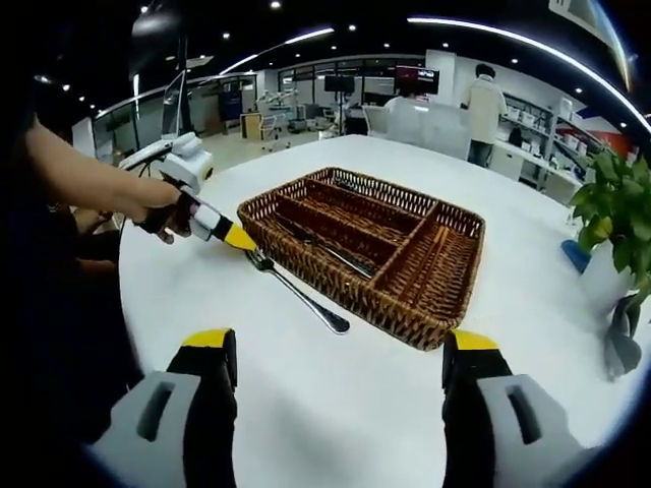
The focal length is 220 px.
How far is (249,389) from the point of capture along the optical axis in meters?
0.134

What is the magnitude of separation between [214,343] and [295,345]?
0.299 ft

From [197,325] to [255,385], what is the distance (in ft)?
0.268

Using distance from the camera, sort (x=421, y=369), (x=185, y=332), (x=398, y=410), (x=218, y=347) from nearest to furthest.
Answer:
(x=218, y=347) → (x=398, y=410) → (x=421, y=369) → (x=185, y=332)

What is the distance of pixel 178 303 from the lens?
176 millimetres

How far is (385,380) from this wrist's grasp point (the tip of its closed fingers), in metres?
0.062

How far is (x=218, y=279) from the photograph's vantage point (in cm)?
20.2

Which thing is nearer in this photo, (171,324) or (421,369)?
(421,369)

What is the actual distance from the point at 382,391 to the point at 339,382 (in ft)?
0.115

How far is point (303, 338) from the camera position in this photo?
0.164m

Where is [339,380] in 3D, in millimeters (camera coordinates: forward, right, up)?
(140, 1, -111)

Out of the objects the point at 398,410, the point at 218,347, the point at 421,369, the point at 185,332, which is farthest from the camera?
the point at 185,332

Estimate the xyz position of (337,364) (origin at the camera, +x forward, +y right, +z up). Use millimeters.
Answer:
(149, 0, -100)

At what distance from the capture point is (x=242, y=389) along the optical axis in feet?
0.438

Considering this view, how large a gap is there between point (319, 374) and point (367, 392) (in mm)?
40

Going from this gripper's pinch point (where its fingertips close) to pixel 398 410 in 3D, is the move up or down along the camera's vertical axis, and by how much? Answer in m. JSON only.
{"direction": "down", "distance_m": 0.075}

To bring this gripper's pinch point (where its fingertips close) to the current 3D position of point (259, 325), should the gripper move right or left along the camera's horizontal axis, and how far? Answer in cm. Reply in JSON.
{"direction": "left", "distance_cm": 8.0}

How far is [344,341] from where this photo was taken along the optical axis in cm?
16.2

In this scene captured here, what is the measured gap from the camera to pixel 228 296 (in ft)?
0.619

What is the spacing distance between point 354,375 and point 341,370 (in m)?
0.011

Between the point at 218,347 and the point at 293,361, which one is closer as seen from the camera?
the point at 218,347

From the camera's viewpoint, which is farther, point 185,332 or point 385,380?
point 185,332

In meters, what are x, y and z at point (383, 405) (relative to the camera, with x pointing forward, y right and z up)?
(0.123, 0.035, -0.127)

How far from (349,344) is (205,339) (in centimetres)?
11.3

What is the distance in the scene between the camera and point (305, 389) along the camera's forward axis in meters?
0.135

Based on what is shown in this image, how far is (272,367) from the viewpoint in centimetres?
14.7

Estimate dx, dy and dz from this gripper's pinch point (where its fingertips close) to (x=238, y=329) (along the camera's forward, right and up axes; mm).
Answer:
(39, -101, -28)
